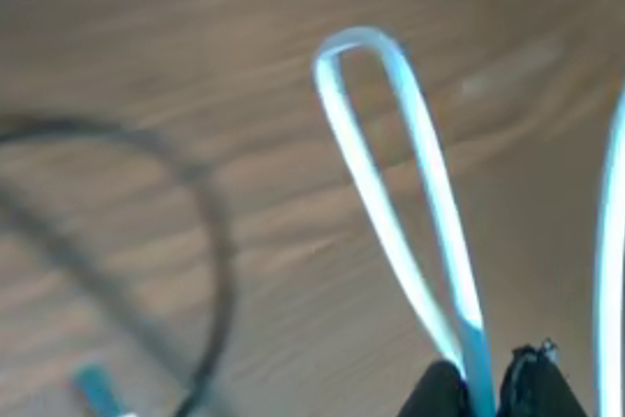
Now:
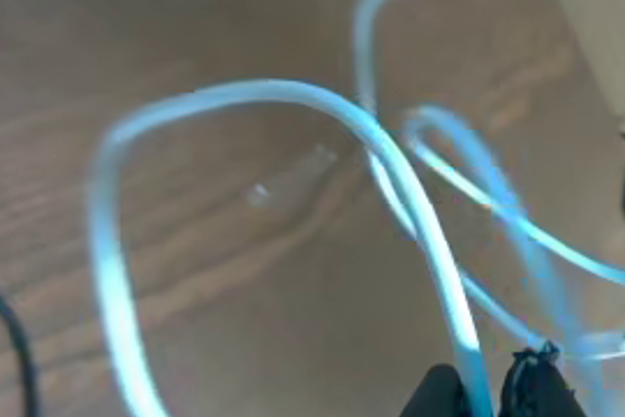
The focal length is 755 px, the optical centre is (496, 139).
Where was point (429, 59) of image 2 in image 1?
out of view
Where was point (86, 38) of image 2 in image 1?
out of view
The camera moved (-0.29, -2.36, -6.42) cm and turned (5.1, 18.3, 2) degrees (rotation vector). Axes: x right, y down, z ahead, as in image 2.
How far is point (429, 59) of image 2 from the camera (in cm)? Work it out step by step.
Same point in image 1: out of view, so can't triangulate
Depth by eye ~ 65.9 cm
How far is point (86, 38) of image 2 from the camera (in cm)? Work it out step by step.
Same point in image 1: out of view, so can't triangulate
Depth by eye ~ 40.6 cm
